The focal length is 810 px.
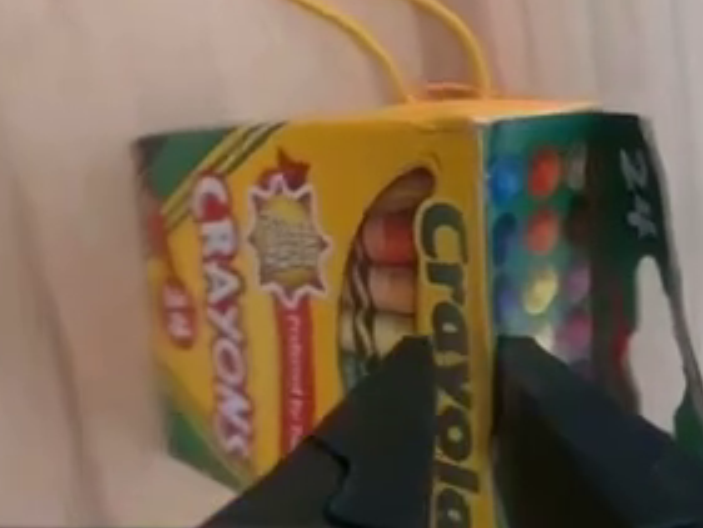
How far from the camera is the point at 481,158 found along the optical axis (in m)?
0.094

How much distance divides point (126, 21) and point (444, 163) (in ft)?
0.298

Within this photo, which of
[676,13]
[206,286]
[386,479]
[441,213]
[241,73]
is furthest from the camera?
[676,13]

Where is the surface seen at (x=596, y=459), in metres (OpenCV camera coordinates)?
(0.022, 0.017, 0.071)

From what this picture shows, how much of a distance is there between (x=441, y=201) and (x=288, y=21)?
0.329 ft

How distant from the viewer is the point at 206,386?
0.155 m

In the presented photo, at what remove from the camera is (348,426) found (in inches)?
3.05

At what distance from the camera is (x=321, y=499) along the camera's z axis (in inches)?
2.54

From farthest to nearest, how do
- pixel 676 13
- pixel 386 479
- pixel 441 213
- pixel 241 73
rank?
pixel 676 13 > pixel 241 73 > pixel 441 213 > pixel 386 479

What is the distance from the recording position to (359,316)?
0.115m

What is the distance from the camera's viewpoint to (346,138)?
0.112m

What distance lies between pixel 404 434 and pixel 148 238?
4.03 inches

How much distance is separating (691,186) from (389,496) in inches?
10.54

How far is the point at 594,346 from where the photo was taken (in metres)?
0.113

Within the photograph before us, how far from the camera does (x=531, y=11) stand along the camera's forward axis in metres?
0.234

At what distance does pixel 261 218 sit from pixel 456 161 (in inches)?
1.77

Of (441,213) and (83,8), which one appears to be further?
(83,8)

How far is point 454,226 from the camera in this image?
0.098 m

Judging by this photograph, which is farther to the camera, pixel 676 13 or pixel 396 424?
pixel 676 13

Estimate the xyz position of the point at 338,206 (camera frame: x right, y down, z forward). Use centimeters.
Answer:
(-0.2, -0.8, 11.5)

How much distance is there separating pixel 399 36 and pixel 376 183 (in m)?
0.107

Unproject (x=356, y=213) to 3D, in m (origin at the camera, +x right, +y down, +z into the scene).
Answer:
(0.001, -0.007, 0.112)

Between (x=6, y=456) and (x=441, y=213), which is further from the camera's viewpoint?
(x=6, y=456)
